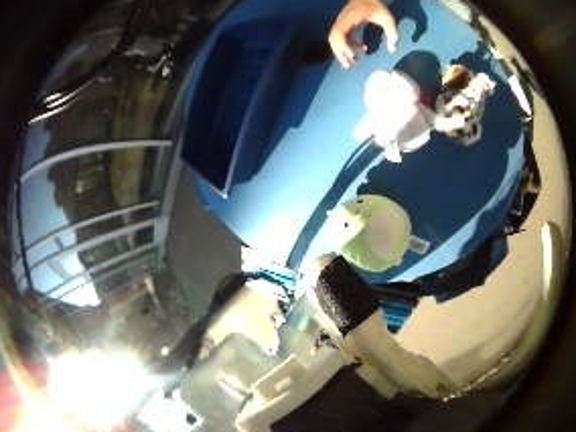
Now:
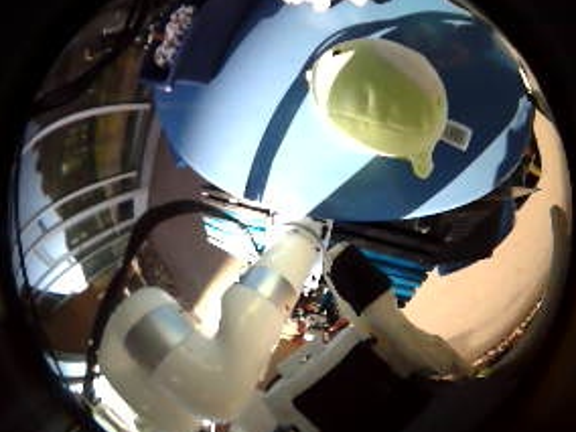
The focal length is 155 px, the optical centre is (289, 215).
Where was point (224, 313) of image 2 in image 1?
[279, 342]
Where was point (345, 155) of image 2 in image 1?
hidden
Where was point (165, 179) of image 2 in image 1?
[186, 210]
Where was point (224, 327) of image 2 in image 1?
[280, 350]
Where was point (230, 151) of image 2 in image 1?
[271, 233]
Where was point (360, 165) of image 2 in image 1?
hidden
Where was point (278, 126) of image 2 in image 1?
[308, 226]
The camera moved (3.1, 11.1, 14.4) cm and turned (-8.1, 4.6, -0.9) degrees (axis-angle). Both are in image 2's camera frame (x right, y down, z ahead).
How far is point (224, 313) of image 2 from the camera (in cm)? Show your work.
In image 1: (279, 342)
Lens distortion: too large to triangulate
Depth ≈ 16.0 cm
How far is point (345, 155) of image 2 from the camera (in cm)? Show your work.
In image 1: hidden, so can't triangulate
Depth ≈ 19.5 cm
